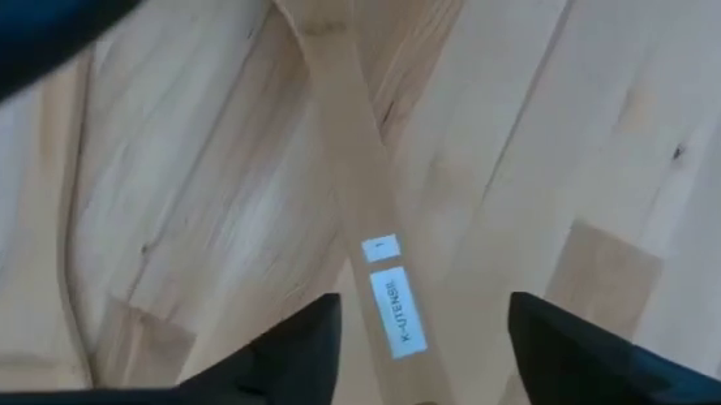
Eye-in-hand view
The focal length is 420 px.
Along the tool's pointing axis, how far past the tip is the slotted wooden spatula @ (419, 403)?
The slotted wooden spatula @ (419, 403): 5.1 cm.
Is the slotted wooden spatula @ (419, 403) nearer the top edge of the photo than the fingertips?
No.
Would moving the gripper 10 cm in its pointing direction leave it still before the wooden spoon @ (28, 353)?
no
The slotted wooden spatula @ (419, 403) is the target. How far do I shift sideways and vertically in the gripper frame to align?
You'd move 0.2 cm right and 7.4 cm down.
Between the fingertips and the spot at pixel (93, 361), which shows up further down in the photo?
The spot at pixel (93, 361) is further down in the photo.
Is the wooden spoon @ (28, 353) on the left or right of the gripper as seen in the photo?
left
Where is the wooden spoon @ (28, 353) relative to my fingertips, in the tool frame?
It's 16.1 cm left, 4.8 cm down and 4.9 cm forward.
